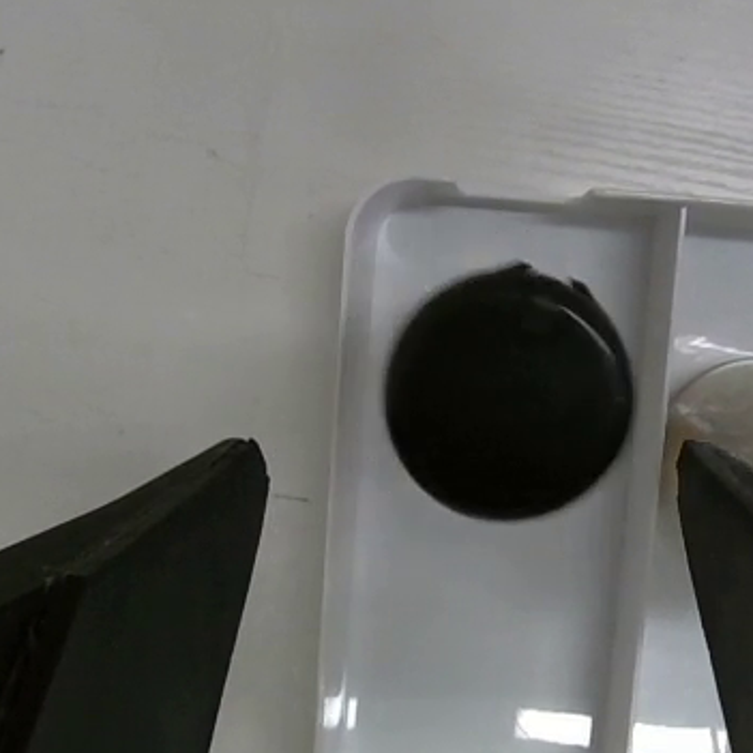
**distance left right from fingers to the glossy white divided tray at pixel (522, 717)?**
Right by 1.2 centimeters

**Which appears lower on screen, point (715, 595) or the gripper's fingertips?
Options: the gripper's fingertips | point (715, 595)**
point (715, 595)

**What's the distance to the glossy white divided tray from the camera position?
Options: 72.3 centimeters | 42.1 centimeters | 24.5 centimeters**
24.5 centimeters

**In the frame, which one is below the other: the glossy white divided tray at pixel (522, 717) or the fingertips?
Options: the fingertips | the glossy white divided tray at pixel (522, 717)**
the glossy white divided tray at pixel (522, 717)

